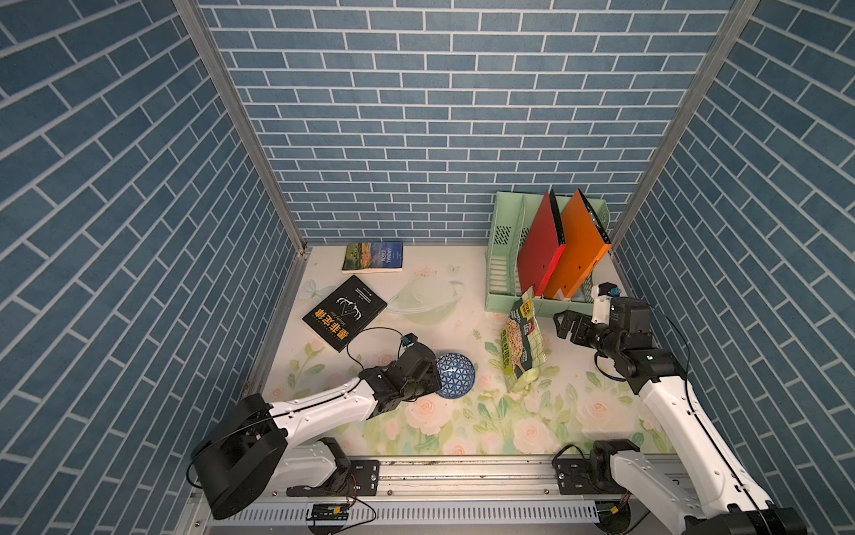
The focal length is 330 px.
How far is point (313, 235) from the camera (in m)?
1.231
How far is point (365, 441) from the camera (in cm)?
80.3
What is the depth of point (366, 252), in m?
1.196
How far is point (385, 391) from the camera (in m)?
0.610
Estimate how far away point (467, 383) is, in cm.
83.6
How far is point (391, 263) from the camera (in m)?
1.157
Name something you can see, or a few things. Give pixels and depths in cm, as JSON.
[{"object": "green oats bag", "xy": [523, 356], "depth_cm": 81.0}, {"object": "blue landscape book", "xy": [360, 257], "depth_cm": 117.9}, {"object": "red folder", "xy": [543, 256], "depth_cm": 83.9}]
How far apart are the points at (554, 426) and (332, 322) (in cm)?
67.7
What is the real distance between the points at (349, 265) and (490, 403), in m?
0.651
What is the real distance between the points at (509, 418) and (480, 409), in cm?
7.7
